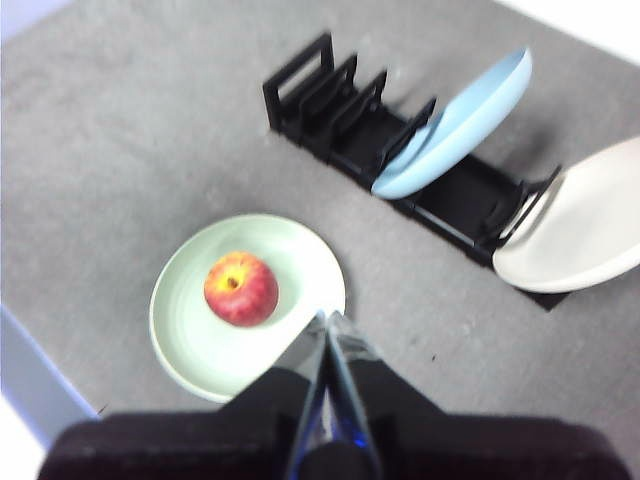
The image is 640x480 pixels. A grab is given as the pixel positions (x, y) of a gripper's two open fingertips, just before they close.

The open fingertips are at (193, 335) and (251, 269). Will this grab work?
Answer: No

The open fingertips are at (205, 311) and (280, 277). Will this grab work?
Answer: Yes

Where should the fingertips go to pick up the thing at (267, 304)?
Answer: [[201, 315], [283, 272]]

